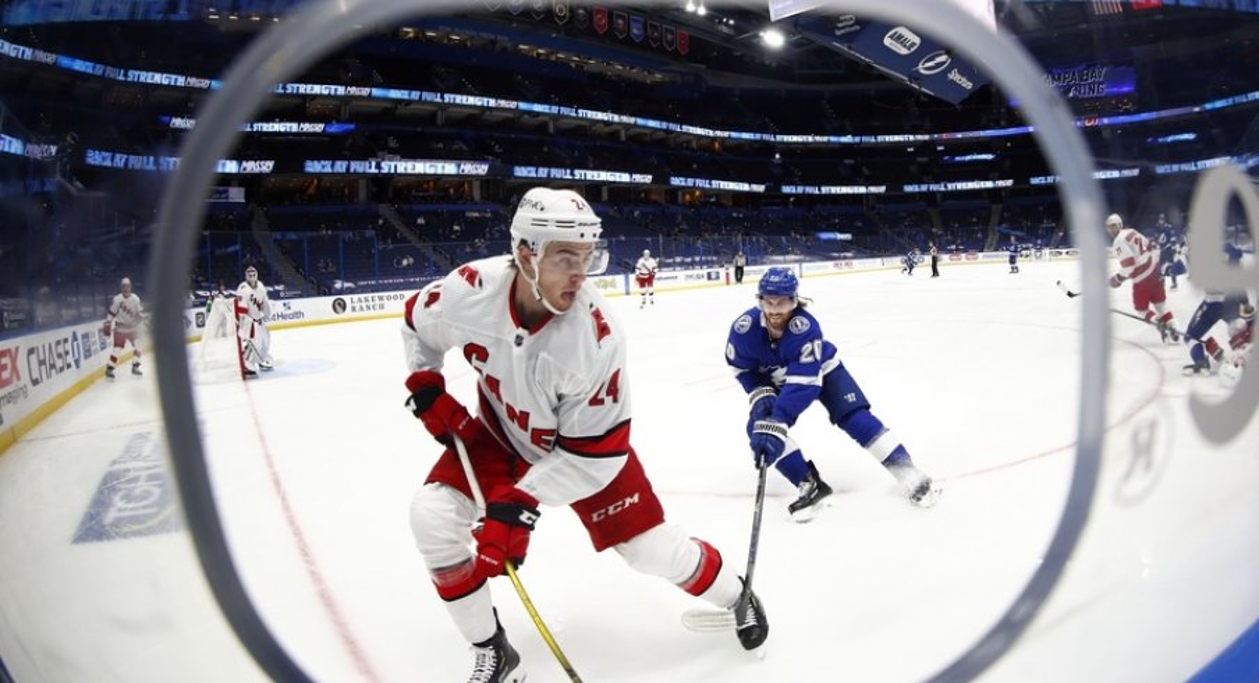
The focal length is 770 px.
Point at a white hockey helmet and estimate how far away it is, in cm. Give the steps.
Location: (557, 223)
Opposite edges: (515, 208), (603, 243)
Apparent span = sqrt((603 - 515)**2 + (243 - 208)**2) = 95 px
Physical span ~ 30.3 cm
Distance from the camera = focal length * physical span / apparent span = 770 * 30.3 / 95 = 245.6 cm
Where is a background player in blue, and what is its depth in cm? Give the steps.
Location: (798, 382)
Opposite edges: (756, 290), (921, 505)
Apparent span = sqrt((921 - 756)**2 + (505 - 290)**2) = 271 px
Physical span ~ 153.4 cm
Distance from the camera = focal length * physical span / apparent span = 770 * 153.4 / 271 = 435.9 cm
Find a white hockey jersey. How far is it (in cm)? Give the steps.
Location: (531, 377)
Opposite edges: (442, 282), (620, 469)
Apparent span = sqrt((620 - 442)**2 + (469 - 282)**2) = 258 px
Physical span ~ 90.6 cm
Distance from the camera = focal length * physical span / apparent span = 770 * 90.6 / 258 = 270.4 cm
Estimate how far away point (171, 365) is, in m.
1.303
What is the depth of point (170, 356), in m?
1.303
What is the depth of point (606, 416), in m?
2.688
